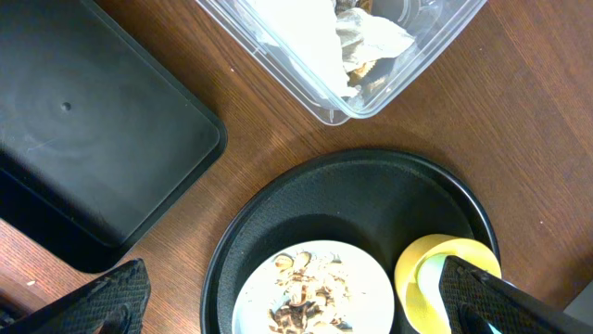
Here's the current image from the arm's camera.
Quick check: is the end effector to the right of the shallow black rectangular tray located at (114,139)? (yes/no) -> yes
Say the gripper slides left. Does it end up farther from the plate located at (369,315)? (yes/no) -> yes
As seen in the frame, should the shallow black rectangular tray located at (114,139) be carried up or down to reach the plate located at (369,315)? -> down
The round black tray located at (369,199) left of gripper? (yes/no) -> no
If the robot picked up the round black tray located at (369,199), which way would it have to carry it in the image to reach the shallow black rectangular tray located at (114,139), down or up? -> up
